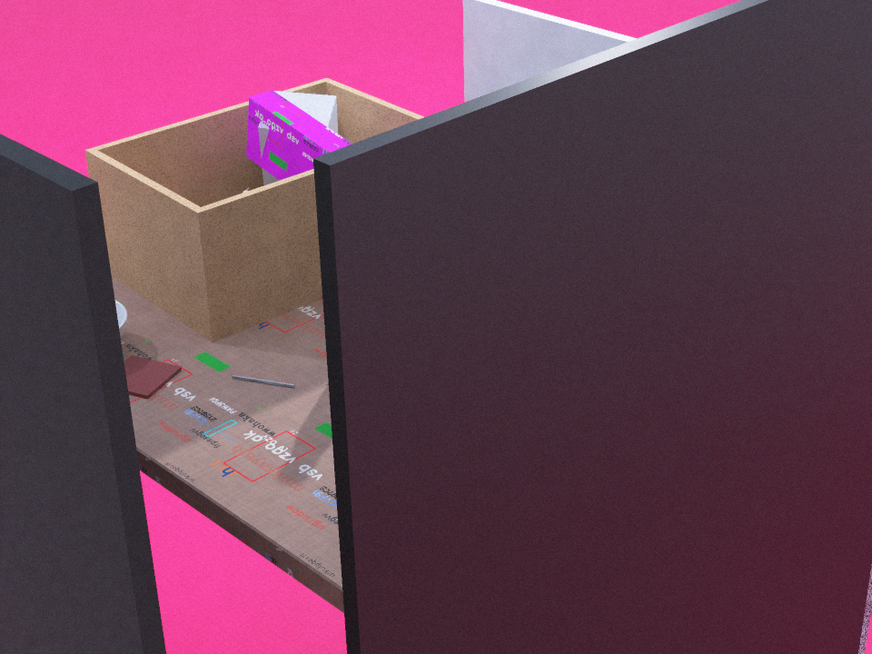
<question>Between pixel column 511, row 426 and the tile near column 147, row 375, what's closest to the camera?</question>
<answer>pixel column 511, row 426</answer>
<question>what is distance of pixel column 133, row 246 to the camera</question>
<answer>6.1 feet</answer>
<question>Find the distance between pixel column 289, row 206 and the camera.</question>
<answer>5.8 feet</answer>
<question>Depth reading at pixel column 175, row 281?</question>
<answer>5.9 feet</answer>
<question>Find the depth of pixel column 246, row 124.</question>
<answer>6.6 feet</answer>
